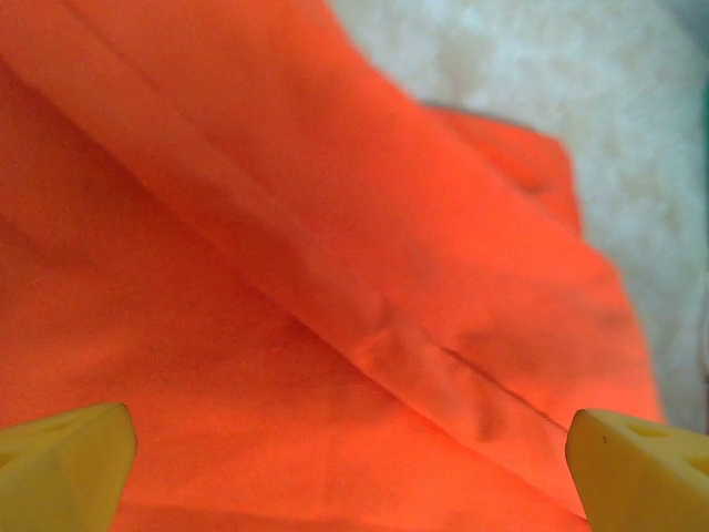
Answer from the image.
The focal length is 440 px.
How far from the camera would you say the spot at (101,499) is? Its depth is about 8.4 cm.
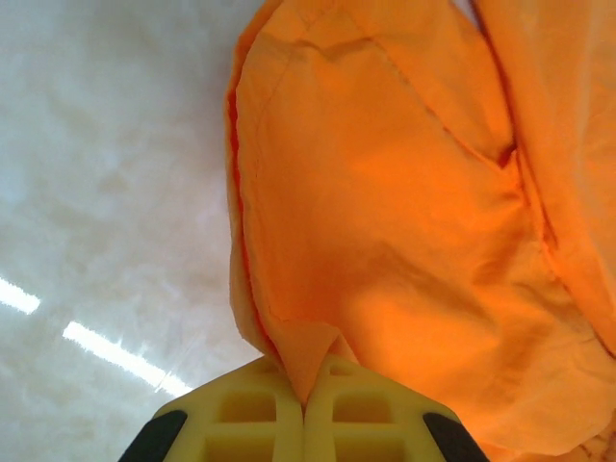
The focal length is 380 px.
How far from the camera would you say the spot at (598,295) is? Its depth is about 29.0 cm.
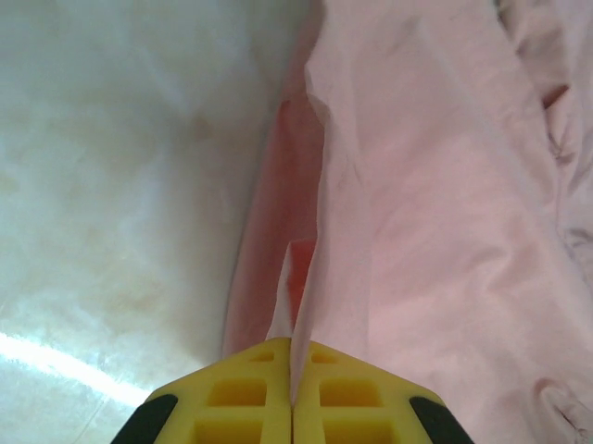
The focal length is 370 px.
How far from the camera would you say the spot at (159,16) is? Its depth is about 14.6 cm.
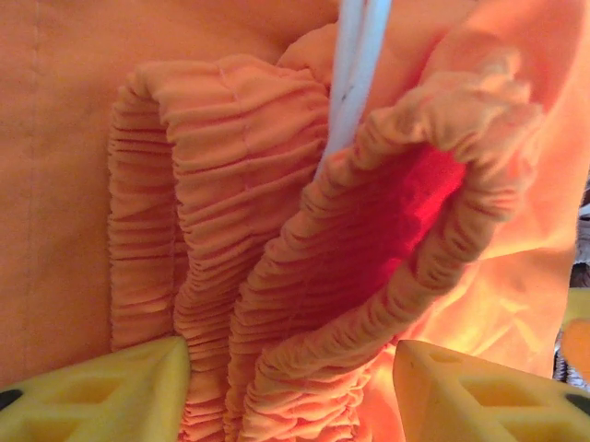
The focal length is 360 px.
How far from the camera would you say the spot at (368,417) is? Its depth is about 11.6 cm.
